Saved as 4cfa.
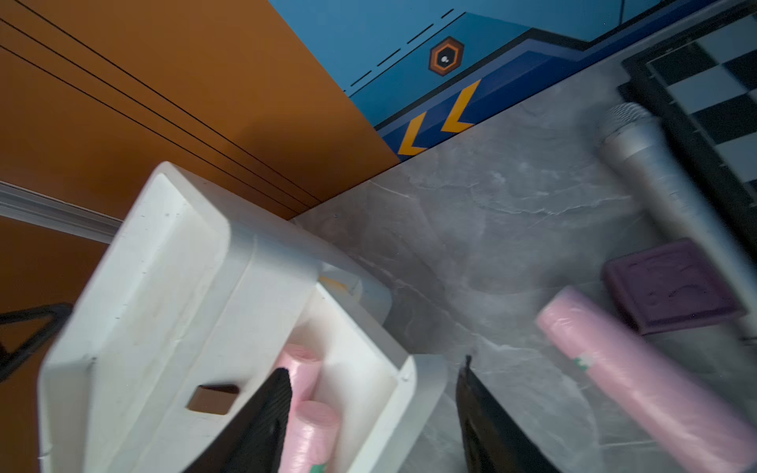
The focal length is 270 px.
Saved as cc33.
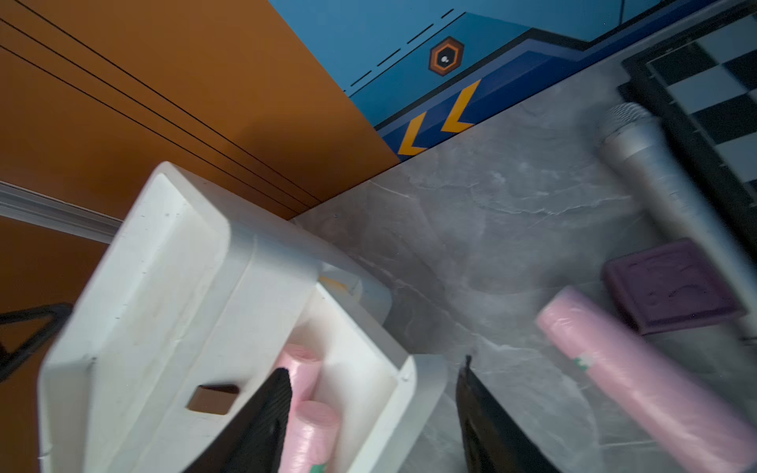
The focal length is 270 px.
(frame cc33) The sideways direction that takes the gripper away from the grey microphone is left.
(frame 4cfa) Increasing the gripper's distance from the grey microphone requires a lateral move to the left.
